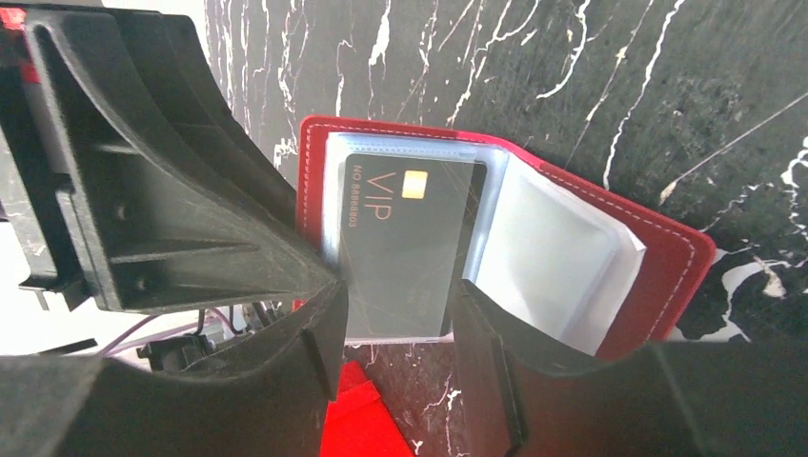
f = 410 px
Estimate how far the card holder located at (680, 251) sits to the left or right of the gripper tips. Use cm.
7.6 centimeters right
